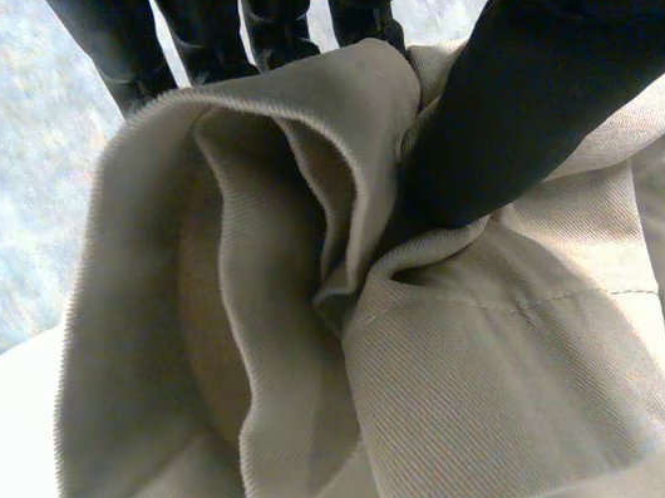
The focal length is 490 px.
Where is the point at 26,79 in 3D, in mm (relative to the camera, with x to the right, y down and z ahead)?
(-366, -203, 589)

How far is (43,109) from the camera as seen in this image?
1.978 feet

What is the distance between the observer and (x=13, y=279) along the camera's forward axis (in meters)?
0.66

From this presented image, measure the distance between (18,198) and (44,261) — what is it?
88mm

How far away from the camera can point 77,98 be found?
0.61 m

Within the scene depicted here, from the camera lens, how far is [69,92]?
0.60 m

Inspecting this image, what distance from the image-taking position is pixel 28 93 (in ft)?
1.95

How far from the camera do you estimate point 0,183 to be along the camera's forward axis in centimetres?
61.7

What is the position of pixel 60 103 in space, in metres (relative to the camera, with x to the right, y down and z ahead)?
(-0.334, -0.180, 0.606)

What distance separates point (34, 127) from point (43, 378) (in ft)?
0.99

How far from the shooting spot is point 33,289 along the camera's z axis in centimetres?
66.6

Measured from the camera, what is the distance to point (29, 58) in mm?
583
